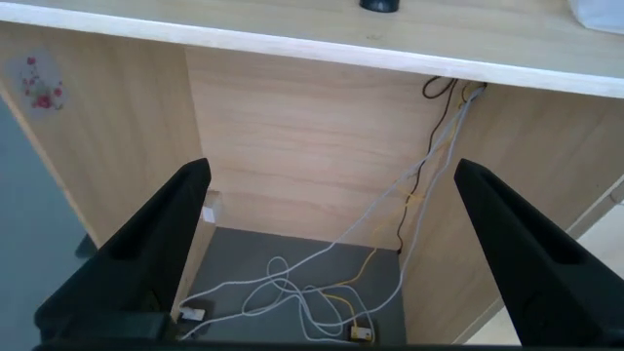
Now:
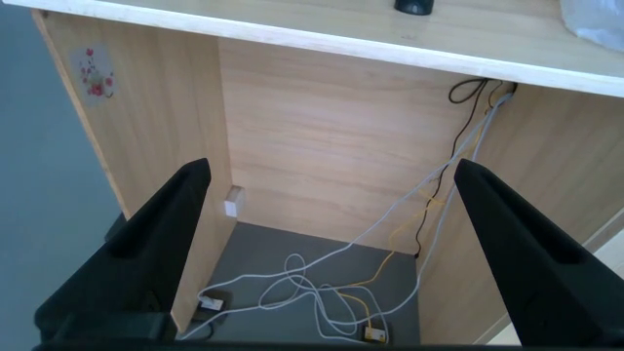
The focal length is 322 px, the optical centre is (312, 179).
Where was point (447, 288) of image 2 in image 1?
[429, 283]
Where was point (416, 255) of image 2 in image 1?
[399, 251]
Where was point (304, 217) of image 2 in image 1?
[285, 219]
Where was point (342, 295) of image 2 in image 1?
[327, 296]
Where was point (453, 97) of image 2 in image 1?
[427, 93]
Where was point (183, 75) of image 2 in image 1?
[146, 80]
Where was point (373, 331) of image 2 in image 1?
[359, 329]
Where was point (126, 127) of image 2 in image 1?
[82, 139]
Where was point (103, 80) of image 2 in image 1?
[51, 91]
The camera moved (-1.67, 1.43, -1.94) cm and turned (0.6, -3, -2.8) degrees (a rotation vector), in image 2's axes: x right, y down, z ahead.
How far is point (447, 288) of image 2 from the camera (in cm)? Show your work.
In image 1: (429, 283)
Lens distortion: small
Corrected for the turn = (429, 283) rotated by (-0.6, 3, 2.8) degrees = (443, 295)
Parallax in y = 295 - 288 = 7 px, too small to triangulate
Estimated depth ≈ 95.4 cm
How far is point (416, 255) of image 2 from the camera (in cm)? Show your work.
In image 1: (399, 251)
Lens distortion: small
Corrected for the turn = (399, 251) rotated by (-0.6, 3, 2.8) degrees = (414, 260)
Parallax in y = 260 - 255 = 5 px, too small to triangulate
Estimated depth ≈ 127.8 cm
